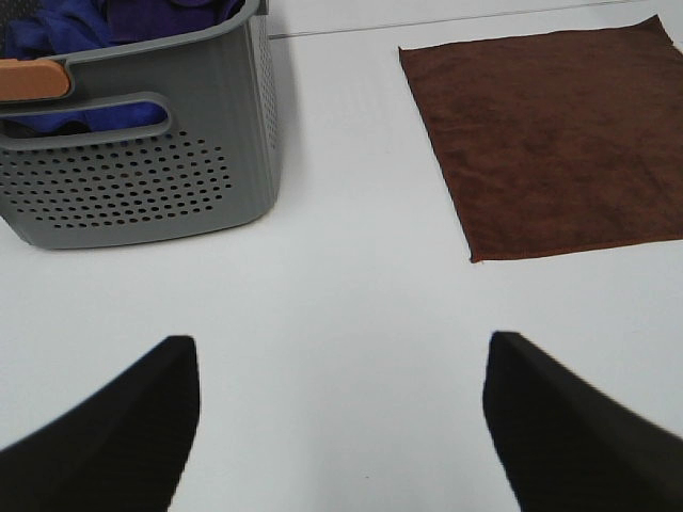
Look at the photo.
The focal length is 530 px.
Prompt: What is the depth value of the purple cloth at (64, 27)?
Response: 19.2 in.

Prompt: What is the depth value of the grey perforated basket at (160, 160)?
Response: 15.4 in.

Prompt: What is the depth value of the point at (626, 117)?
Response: 22.0 in.

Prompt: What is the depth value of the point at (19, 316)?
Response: 16.9 in.

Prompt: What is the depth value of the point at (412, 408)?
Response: 14.5 in.

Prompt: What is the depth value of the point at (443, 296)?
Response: 16.8 in.

